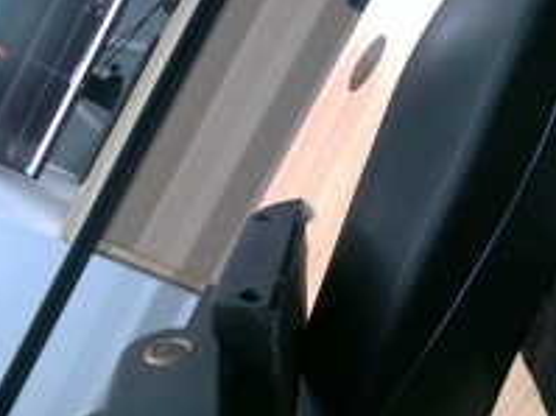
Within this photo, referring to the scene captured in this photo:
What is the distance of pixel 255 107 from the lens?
153.9 cm

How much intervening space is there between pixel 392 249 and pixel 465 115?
18 millimetres

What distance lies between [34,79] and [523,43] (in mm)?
1899

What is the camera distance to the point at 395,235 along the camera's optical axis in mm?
73

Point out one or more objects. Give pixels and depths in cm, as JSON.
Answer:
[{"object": "lit monitor", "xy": [20, 43], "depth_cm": 177.0}]

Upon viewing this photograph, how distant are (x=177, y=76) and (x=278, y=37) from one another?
43.6 cm

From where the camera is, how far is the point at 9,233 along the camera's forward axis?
1421 millimetres

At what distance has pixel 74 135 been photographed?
2125 mm

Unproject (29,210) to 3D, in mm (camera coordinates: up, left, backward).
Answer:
(-8, 597, -1549)

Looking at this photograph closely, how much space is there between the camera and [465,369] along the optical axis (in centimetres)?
7.0

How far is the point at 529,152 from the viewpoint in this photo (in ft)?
0.21

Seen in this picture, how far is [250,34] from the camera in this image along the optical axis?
4.875 feet

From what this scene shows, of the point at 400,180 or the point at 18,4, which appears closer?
the point at 400,180

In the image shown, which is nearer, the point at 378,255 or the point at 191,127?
the point at 378,255

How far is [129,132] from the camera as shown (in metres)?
1.16

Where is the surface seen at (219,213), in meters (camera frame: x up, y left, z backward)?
(-0.015, 0.142, -1.557)

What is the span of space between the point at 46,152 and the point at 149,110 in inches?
31.91

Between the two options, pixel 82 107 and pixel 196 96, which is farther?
pixel 82 107
